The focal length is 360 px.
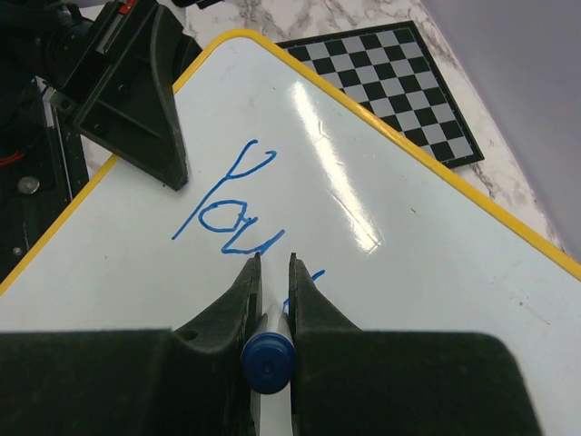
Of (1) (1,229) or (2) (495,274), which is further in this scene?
(1) (1,229)

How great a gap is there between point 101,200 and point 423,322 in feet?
0.697

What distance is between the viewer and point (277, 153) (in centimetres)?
21.9

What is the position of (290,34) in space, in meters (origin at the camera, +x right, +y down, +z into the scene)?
(-0.004, -0.356, 0.683)

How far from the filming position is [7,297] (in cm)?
23.6

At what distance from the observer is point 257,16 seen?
690 mm

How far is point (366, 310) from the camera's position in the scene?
0.618ft

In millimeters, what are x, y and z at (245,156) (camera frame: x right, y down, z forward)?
(-29, -39, 222)

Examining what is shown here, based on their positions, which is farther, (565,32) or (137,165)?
(565,32)

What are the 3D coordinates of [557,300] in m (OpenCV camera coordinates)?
(0.129, 0.039, 0.172)

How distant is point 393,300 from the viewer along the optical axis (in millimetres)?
185

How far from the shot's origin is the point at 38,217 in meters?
0.524

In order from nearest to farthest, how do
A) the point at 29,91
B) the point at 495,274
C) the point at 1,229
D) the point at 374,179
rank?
1. the point at 495,274
2. the point at 374,179
3. the point at 1,229
4. the point at 29,91

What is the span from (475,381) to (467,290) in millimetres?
162

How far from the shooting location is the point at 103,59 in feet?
0.755

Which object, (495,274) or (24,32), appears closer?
(495,274)

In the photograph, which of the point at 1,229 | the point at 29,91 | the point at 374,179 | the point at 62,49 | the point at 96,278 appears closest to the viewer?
the point at 374,179

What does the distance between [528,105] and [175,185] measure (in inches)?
24.79

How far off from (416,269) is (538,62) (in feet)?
1.868

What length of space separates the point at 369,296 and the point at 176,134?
15.2 cm

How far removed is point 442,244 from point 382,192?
0.139 ft

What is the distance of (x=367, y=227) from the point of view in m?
0.196

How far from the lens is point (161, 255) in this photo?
218 millimetres
